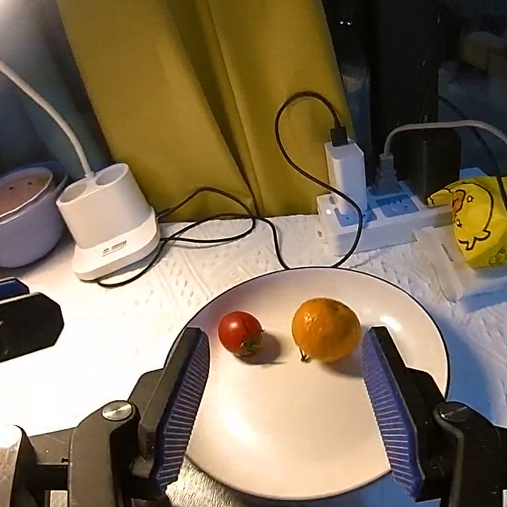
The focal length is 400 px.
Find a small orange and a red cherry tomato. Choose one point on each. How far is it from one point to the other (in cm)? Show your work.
Small orange: pixel (326, 330), depth ~ 23.3 cm
Red cherry tomato: pixel (241, 333), depth ~ 25.5 cm
Gap across the image ~ 5.5 cm
Depth gap = 25.5 - 23.3 = 2.2 cm
Total distance = sqrt(gap across the image**2 + depth gap**2) = sqrt(5.5**2 + 2.2**2) = 5.9 cm
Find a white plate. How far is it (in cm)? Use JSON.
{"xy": [291, 442], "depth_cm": 20.8}
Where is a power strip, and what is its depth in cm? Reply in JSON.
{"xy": [374, 215], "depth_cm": 35.2}
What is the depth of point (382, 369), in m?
0.096
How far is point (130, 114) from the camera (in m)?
0.363
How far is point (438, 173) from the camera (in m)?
0.331
